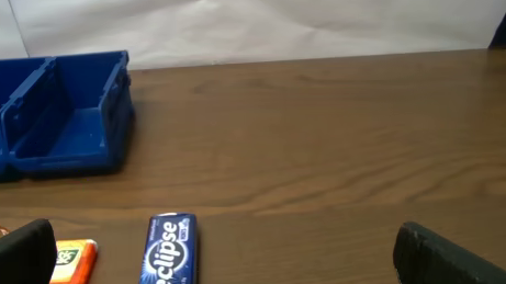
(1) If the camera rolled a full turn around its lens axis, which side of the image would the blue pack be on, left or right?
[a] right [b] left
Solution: [b] left
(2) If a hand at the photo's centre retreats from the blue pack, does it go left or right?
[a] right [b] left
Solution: [a] right
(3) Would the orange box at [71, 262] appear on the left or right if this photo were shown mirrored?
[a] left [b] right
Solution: [b] right
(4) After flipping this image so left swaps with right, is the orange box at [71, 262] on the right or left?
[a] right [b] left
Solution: [a] right
